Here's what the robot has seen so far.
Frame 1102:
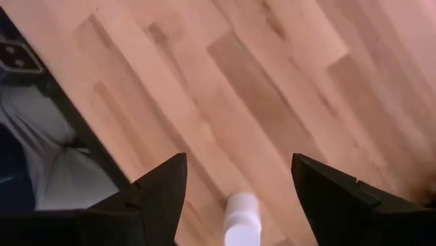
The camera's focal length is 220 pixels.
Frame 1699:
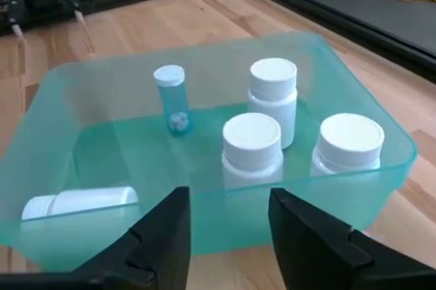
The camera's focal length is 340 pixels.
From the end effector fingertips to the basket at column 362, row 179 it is 0.100 m.
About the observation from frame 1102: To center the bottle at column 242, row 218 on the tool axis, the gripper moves 0.011 m right and 0.113 m down.
